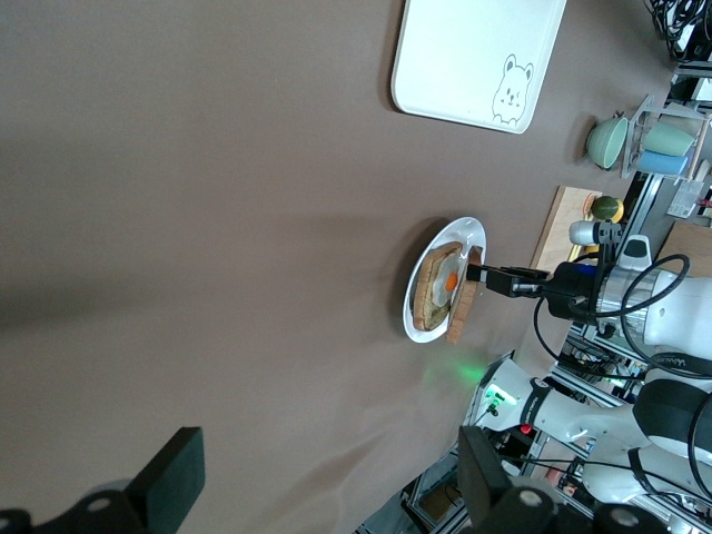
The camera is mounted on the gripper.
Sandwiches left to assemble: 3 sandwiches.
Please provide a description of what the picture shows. A white robotic arm with a black gripper holds a slice of bread beside an oval plate of bread and egg on a brownish table, with a white tray and a rack of cups nearby.
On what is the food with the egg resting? It is resting on a white oval plate.
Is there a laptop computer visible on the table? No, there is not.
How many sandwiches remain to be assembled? 3 sandwiches
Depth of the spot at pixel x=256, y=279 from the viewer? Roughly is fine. ~46cm.
